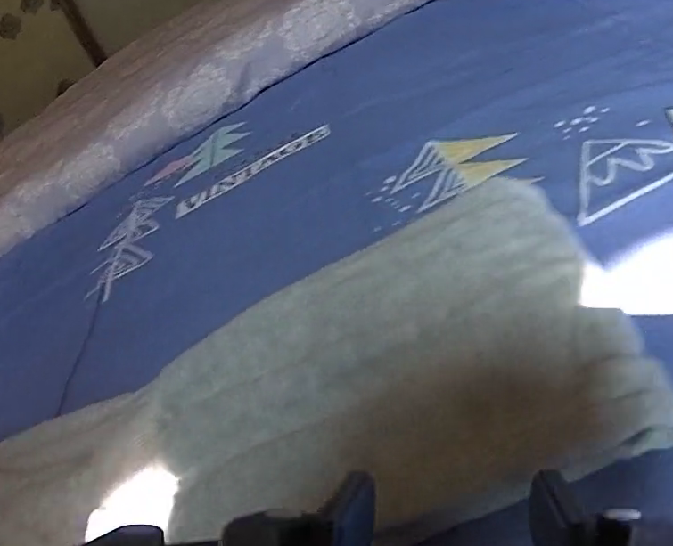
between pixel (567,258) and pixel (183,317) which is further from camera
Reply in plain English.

Pixel (183,317), by depth.

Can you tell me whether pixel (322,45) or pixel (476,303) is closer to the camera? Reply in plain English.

Pixel (476,303) is the nearer one.

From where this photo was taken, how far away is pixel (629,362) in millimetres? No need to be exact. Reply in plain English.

It's 190 mm away.

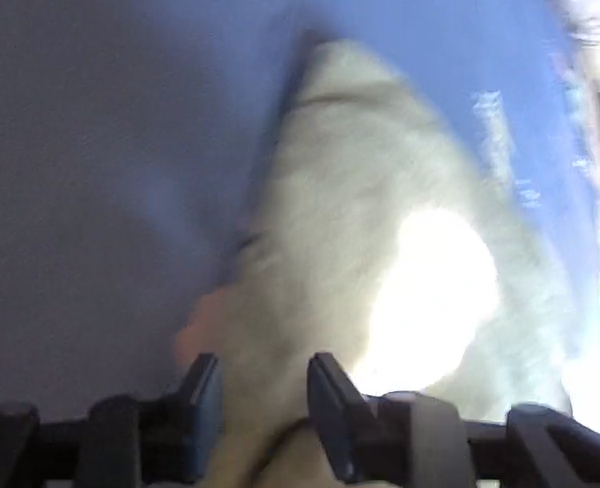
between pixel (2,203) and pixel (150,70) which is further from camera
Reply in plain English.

Pixel (150,70), by depth.

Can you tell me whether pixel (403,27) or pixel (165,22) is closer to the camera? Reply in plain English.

Pixel (165,22) is the nearer one.

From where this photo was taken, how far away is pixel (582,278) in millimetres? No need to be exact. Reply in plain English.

It's 686 mm away.

